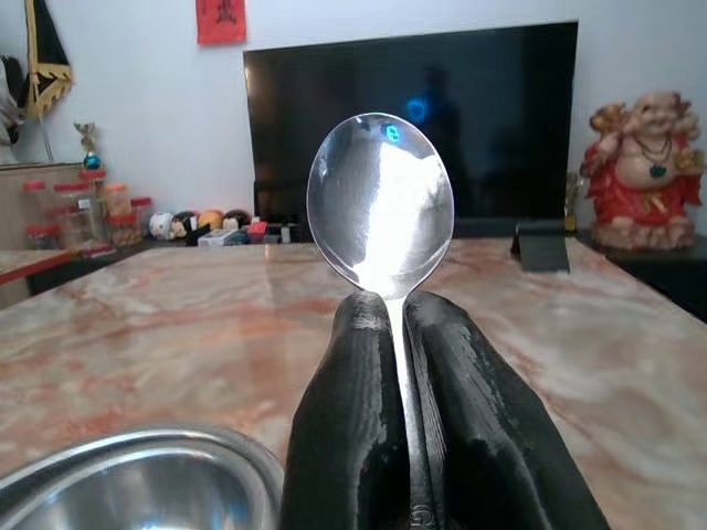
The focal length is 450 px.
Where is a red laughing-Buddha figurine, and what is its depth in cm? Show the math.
Pixel: (643, 166)
Endpoints: (636, 102), (650, 249)
Apparent size = sqrt((650 - 636)^2 + (249 - 102)^2) = 148 px
True size: about 45.1 cm
Distance from the camera = focal length * true size / apparent size = 450 * 45.1 / 148 = 137.1 cm
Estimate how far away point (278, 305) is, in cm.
57.3
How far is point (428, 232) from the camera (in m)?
0.122
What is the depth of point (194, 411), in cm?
35.4
